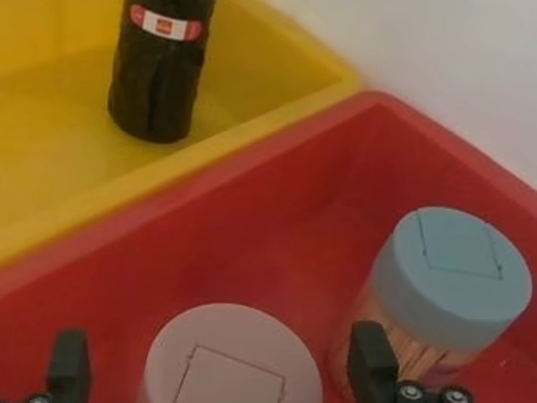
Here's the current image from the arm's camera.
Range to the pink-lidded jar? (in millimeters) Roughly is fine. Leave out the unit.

160

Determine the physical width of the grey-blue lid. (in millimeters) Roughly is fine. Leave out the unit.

45

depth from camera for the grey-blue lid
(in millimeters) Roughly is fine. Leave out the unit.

197

